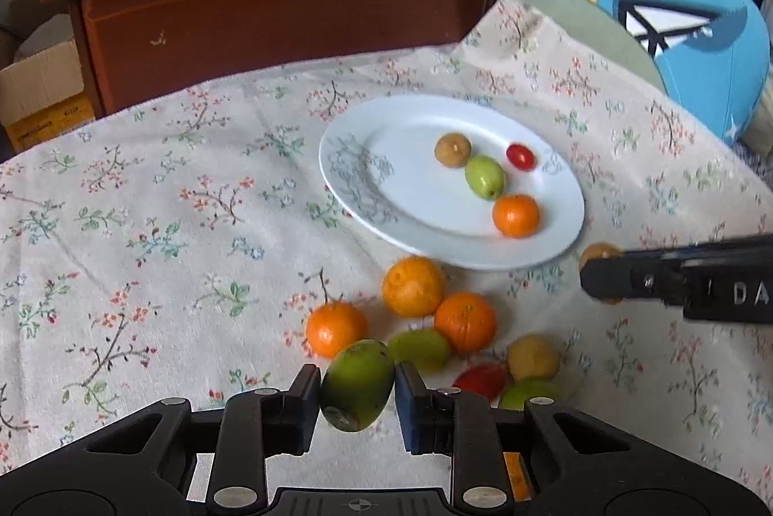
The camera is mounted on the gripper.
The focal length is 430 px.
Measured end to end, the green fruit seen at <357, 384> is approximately 36 millimetres.
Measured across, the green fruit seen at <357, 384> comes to 24 millimetres.
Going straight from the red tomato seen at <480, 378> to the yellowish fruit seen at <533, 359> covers 30 millimetres.
